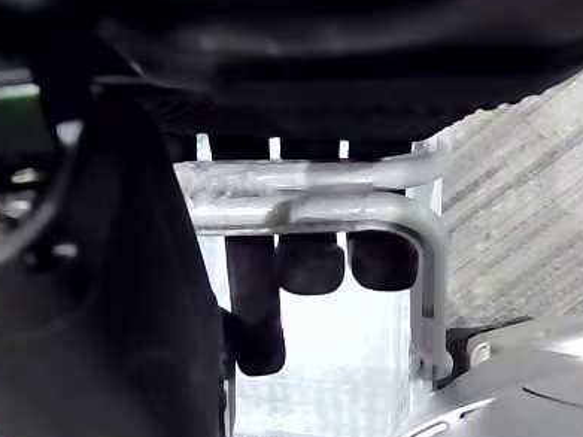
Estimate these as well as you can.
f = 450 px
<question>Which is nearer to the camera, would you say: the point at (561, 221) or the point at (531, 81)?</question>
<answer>The point at (531, 81).</answer>
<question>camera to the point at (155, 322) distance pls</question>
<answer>6.3 centimeters.</answer>
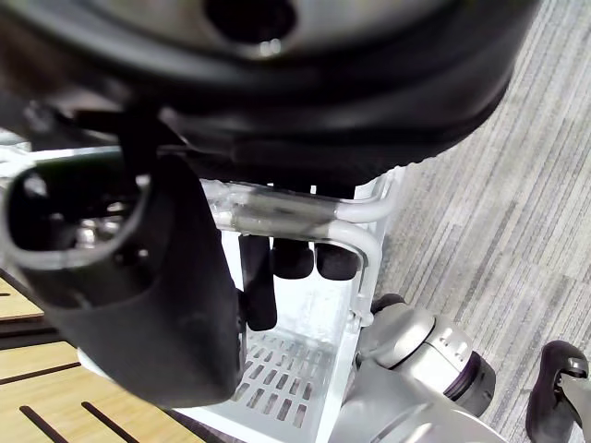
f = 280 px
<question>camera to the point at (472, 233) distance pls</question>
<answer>59.7 centimeters.</answer>
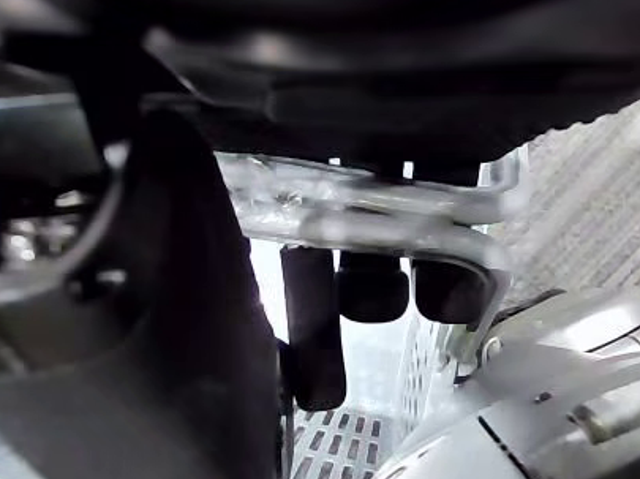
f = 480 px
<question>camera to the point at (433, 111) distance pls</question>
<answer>5.9 centimeters.</answer>
